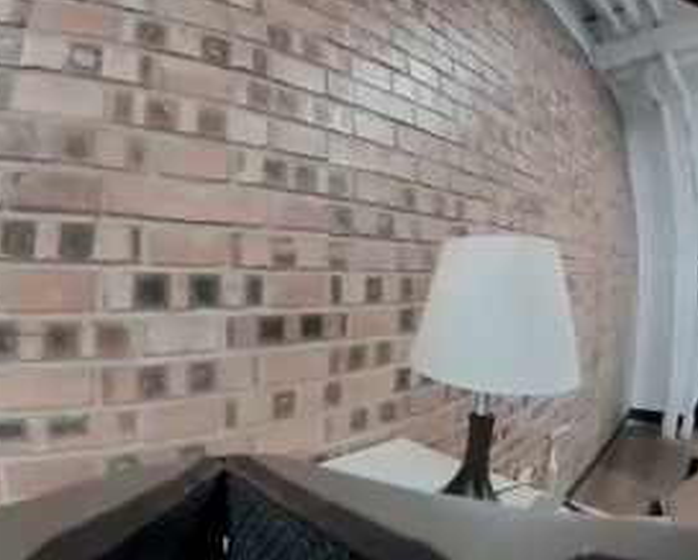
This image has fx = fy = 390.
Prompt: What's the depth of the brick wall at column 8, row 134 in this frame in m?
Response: 0.302

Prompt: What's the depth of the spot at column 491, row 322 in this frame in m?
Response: 0.464

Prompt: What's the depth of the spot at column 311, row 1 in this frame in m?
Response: 0.624

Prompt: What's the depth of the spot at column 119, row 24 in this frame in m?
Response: 0.388

